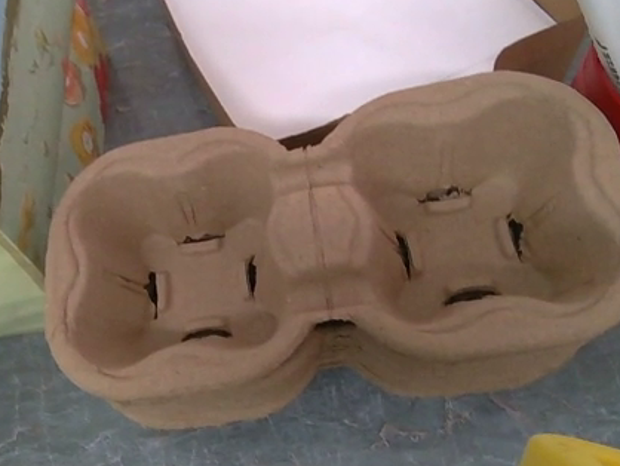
Input: For this image, is the carrier at (341,264) less than 20 inches away from the camera?
Output: yes
Input: What distance separates the surface at (174,426) from the camera? No need to be exact.
Output: 10 inches
Input: the surface at (203,264) vs the surface at (496,30), which is further away
Output: the surface at (496,30)
